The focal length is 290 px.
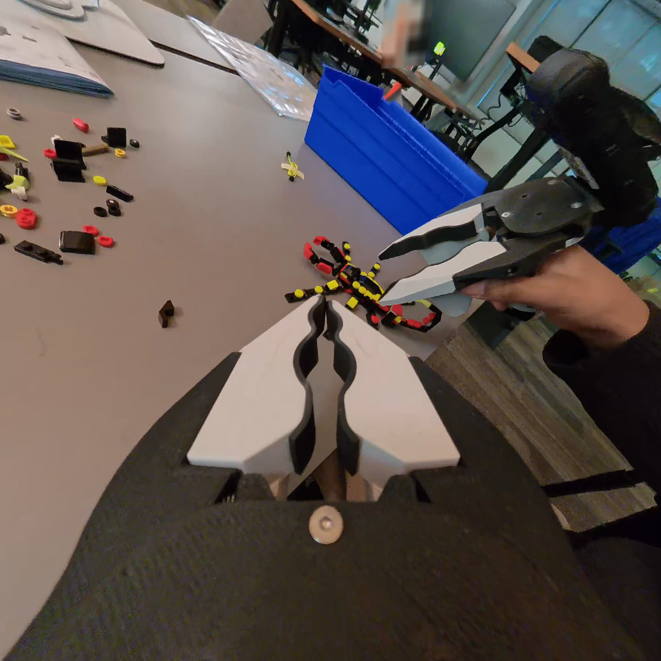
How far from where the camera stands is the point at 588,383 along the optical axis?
24.6 centimetres

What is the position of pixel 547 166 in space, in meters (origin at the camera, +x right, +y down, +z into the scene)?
(1.538, -1.165, 2.018)

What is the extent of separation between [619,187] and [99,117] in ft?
1.407

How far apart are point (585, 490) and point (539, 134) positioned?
138.8cm

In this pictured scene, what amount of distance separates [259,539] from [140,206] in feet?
0.902

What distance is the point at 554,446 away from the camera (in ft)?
5.334

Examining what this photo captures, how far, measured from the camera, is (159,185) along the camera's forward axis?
261mm

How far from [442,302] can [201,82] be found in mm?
481

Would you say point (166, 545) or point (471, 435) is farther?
point (471, 435)

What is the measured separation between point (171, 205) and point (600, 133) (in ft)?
1.012

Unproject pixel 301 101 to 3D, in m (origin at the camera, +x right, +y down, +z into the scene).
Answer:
(-0.061, -0.481, 0.600)

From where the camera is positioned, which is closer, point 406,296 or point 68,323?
point 68,323

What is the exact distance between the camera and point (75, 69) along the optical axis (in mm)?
273

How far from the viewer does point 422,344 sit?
322mm

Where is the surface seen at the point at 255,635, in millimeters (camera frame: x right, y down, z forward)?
(-10, 41, 39)

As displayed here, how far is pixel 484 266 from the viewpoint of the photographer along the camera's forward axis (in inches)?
8.17

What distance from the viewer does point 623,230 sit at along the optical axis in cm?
177.8

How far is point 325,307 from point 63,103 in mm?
333

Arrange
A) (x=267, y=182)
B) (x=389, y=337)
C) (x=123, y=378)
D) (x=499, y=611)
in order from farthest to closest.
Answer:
(x=267, y=182) > (x=389, y=337) > (x=123, y=378) > (x=499, y=611)

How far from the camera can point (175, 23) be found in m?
0.506

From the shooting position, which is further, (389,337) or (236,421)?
(389,337)

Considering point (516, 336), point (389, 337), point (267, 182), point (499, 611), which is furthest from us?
point (516, 336)

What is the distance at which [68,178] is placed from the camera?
0.706 feet
